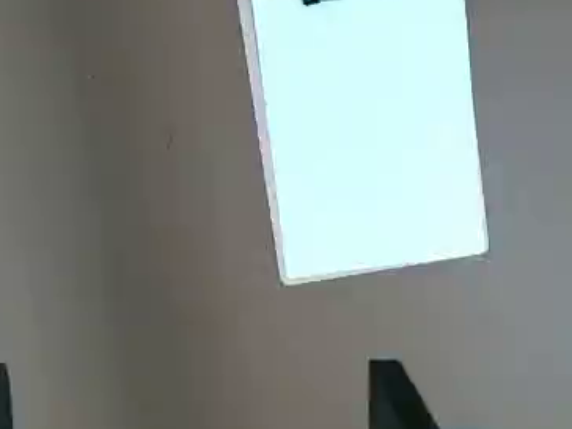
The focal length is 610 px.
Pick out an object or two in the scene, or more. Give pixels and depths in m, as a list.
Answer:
- white clipboard (366, 120): 0.622 m

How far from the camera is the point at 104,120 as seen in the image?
1.943 ft

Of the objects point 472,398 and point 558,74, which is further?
point 472,398

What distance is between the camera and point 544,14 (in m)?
0.621

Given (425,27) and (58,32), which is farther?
(425,27)

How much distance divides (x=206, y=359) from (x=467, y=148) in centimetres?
34.9

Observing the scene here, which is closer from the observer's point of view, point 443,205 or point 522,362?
point 443,205

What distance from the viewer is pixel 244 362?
66.2 cm

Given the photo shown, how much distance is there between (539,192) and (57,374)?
1.774 feet

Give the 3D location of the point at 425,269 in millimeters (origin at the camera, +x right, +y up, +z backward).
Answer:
(144, -56, -663)

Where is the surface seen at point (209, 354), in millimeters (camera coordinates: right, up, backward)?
(-82, -147, -655)

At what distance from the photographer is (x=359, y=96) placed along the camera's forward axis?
616 millimetres

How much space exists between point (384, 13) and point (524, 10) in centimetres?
14.3

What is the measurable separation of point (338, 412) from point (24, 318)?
0.349 m

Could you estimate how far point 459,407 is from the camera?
699 mm

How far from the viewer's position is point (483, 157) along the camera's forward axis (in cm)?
64.5

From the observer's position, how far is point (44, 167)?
0.595m

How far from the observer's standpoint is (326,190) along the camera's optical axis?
63.3cm
